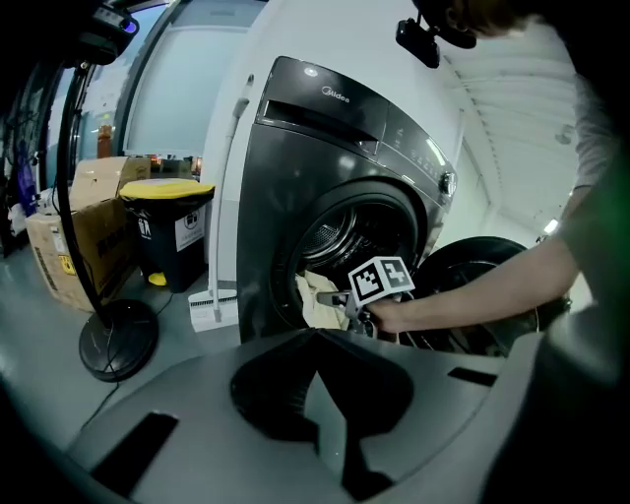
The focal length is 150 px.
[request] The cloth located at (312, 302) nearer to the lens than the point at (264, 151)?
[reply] No
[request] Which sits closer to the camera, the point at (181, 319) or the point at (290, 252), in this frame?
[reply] point at (290, 252)
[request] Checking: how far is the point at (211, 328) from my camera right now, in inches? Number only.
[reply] 21.6
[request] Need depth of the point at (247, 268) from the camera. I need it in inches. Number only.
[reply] 10.5
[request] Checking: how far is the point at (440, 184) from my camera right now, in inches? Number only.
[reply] 12.0
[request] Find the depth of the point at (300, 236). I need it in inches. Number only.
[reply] 10.8
